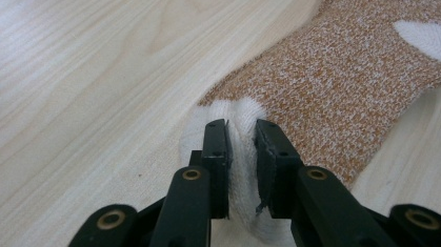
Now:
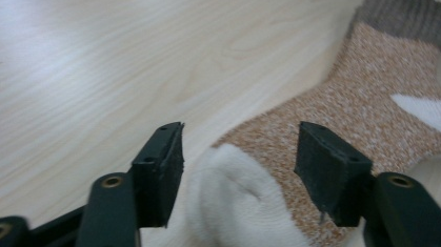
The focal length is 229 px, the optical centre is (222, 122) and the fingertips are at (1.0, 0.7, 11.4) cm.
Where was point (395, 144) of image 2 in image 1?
[396, 78]
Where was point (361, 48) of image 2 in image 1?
out of view
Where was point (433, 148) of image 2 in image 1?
[434, 80]
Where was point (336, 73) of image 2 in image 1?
[328, 5]
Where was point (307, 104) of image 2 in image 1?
[302, 39]
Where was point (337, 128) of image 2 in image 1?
[340, 59]
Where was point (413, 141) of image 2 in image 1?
[414, 74]
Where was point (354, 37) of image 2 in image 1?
out of view
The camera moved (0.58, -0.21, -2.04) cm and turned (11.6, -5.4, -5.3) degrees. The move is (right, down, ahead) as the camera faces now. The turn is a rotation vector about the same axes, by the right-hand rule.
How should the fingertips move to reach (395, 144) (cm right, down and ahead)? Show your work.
Same point in image 1: (396, 78)
Lens distortion: small
Without the rotation = (396, 78) rotated by (-11.6, 5.4, 5.3) degrees = (432, 142)
Parallax in x = 432 - 395 = 37 px
Pixels from centre = 432 - 222 = 210 px
Depth = (focal length × move right - pixels from centre × move ahead) / parallax = (229 × 0.58 - 210 × (-2.04)) / 37 = (132.82 - (-428.4)) / 37 = 561.22 / 37 = 15.2 cm
Right of the camera = (x - centre x) × depth / focal length = (395 - 222) × 15.2 / 229 = 11.5 cm
Down from the camera = (y - centre y) × depth / focal length = (144 - 122) × 15.2 / 229 = 1.5 cm
From the fingertips = (right, down, depth) - fingertips = (11.5, 1.5, 15.2) - (1.0, 0.7, 11.4) = (10.5, 0.8, 3.8) cm
Between the fingers? no
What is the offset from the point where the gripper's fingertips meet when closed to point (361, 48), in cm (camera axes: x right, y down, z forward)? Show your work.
Same point in image 1: out of view, so can't triangulate
Estimated depth ≈ 22.9 cm
Right of the camera ≈ 14.1 cm
Down from the camera ≈ -7.4 cm
From the fingertips = (right, down, depth) - fingertips = (14.1, -7.4, 22.9) - (1.0, 0.7, 11.4) = (13.1, -8.1, 11.5) cm
Between the fingers? no
